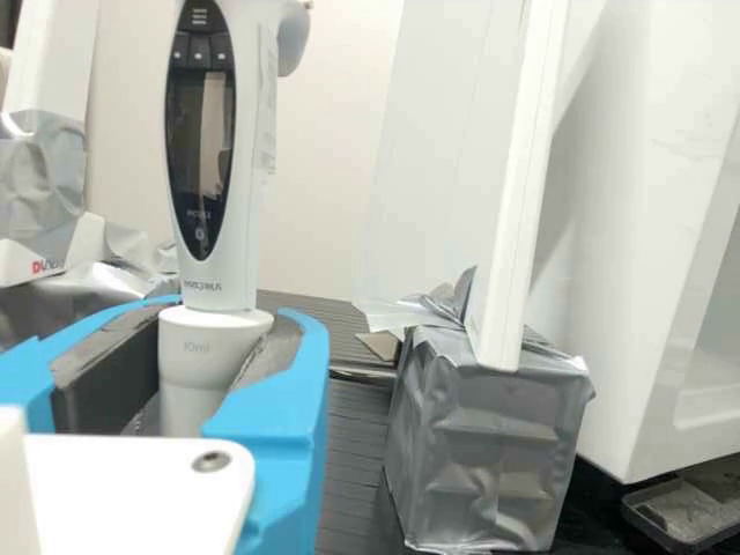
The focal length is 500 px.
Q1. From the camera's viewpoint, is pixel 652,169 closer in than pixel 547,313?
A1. Yes.

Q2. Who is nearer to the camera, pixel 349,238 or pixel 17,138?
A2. pixel 17,138

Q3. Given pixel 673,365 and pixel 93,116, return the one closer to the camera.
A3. pixel 673,365

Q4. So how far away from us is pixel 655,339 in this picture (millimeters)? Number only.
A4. 290

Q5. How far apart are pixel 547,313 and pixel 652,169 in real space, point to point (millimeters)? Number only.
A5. 113

